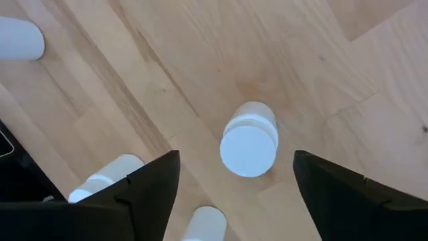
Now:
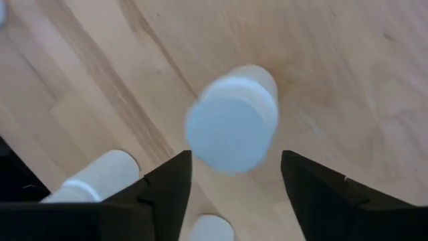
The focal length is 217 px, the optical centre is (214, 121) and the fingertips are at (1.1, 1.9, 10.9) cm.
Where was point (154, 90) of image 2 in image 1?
[159, 104]
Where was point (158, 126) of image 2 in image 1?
[163, 132]
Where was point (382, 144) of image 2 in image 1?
[330, 135]
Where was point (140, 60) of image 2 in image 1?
[149, 81]
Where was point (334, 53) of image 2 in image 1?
[288, 71]
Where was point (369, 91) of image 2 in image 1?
[316, 96]
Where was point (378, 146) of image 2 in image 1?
[328, 137]
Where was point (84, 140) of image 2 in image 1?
[100, 147]
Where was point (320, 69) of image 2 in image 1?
[281, 83]
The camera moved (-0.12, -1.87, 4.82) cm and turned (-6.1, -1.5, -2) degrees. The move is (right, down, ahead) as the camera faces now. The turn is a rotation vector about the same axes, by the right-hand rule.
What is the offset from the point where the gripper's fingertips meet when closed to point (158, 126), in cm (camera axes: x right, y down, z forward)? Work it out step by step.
Match in image 1: (163, 132)
Lens distortion: small
With the camera's turn undone = (163, 132) rotated by (6.1, 1.5, 2) degrees = (169, 107)
Disparity in y = 107 - 126 = -19 px
Pixels from centre = 107 - 121 = -14 px
Depth = (focal length × move down - pixels from centre × move ahead) / disparity = (217 × (-1.87) - (-14) × 4.82) / (-19) = (-405.79 - (-67.48)) / (-19) = -338.31 / (-19) = 17.8 cm
Right of the camera = (x - centre x) × depth / focal length = (158 - 214) × 17.8 / 217 = -4.6 cm
Down from the camera = (y - centre y) × depth / focal length = (126 - 121) × 17.8 / 217 = 0.4 cm
From the fingertips = (right, down, depth) - fingertips = (-4.6, 0.4, 17.8) - (1.1, 1.9, 10.9) = (-5.7, -1.5, 6.9) cm
Between the fingers? no
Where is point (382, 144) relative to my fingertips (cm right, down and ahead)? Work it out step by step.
Match in image 1: (330, 135)
Lens distortion: small
With the camera's turn undone = (330, 135) rotated by (6.1, 1.5, 2) degrees = (337, 116)
Disparity in x = 337 - 382 = -45 px
Pixels from centre = 337 - 214 = 123 px
Depth = (focal length × move right - pixels from centre × move ahead) / disparity = (217 × (-0.12) - 123 × 4.82) / (-45) = (-26.04 - 592.86) / (-45) = -618.9 / (-45) = 13.8 cm
Right of the camera ≈ 10.9 cm
Down from the camera ≈ 1.5 cm
From the fingertips = (right, down, depth) - fingertips = (10.9, 1.5, 13.8) - (1.1, 1.9, 10.9) = (9.8, -0.4, 2.9) cm
Between the fingers? no
